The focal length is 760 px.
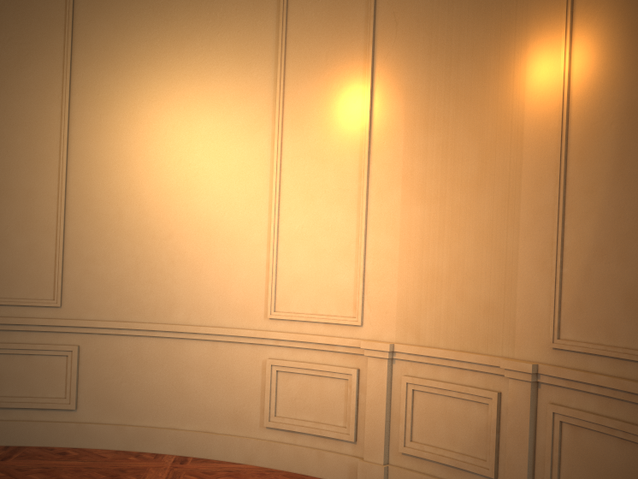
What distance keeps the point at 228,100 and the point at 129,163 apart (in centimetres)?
83

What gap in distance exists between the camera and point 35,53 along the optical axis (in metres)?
5.40

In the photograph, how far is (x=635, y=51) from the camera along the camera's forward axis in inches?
127

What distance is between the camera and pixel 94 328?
5.29 metres

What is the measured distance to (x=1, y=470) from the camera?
4.64 metres

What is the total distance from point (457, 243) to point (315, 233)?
105 centimetres

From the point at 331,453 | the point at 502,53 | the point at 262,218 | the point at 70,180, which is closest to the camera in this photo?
the point at 502,53

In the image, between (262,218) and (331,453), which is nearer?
(331,453)

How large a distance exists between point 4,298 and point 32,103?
136cm

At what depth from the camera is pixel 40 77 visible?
540cm

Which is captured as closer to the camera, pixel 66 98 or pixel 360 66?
pixel 360 66

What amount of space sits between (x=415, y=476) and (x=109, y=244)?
2.63m

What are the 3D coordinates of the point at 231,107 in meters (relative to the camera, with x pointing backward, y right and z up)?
(-5.18, -0.59, 0.89)

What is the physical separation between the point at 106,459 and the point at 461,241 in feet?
8.96

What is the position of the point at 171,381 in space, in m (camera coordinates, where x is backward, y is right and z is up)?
(-5.20, -1.01, -0.98)

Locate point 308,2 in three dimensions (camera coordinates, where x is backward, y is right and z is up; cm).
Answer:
(-497, -7, 153)

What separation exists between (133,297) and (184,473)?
1.29 m

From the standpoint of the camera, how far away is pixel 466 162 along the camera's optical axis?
13.6ft

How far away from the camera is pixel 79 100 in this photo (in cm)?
539

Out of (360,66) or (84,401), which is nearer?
(360,66)

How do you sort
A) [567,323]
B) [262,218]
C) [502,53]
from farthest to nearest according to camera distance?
[262,218], [502,53], [567,323]

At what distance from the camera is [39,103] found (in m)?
5.39

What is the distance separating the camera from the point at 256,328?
5.01 metres
